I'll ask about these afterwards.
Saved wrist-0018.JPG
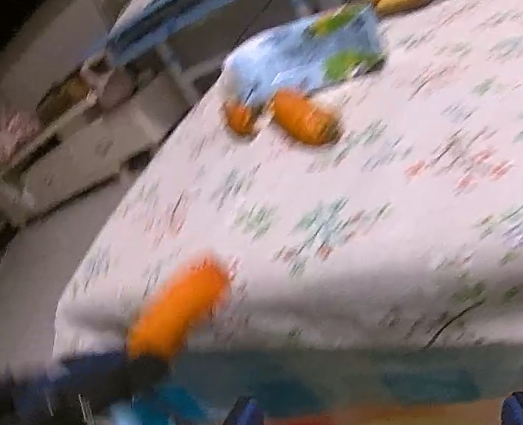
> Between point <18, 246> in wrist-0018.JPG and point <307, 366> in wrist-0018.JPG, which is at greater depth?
point <18, 246> in wrist-0018.JPG
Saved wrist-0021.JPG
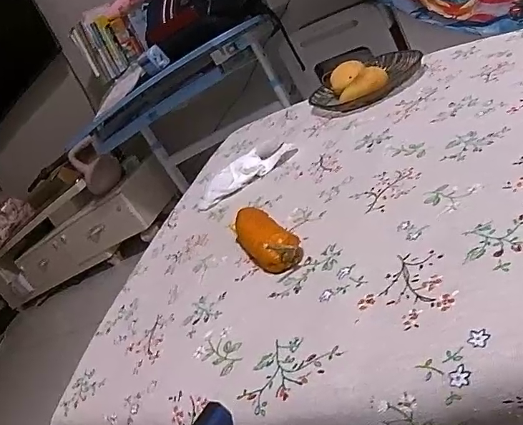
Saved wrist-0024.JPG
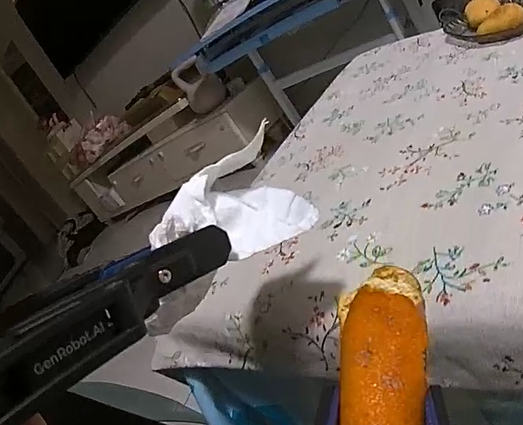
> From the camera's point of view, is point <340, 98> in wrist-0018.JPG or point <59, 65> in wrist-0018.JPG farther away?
point <59, 65> in wrist-0018.JPG
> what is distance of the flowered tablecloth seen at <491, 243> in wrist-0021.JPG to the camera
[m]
0.20 meters
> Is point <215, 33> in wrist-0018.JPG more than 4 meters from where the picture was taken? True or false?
false
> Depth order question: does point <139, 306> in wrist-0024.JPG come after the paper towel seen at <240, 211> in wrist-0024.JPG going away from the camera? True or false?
false
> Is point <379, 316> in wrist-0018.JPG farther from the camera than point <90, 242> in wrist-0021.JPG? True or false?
false
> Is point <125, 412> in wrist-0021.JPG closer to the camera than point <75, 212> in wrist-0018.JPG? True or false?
true
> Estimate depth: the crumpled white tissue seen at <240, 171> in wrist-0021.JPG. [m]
0.47 meters
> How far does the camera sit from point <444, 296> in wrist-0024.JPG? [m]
0.19 meters
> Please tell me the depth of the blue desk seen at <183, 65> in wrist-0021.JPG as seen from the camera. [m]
1.20 meters
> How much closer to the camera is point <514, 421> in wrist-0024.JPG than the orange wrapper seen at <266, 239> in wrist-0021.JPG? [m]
0.08 meters
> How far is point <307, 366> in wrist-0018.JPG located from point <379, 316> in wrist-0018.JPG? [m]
0.09 meters
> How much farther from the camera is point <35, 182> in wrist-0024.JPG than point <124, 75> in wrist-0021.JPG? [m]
2.44 meters
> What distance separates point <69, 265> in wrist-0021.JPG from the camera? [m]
2.12 meters
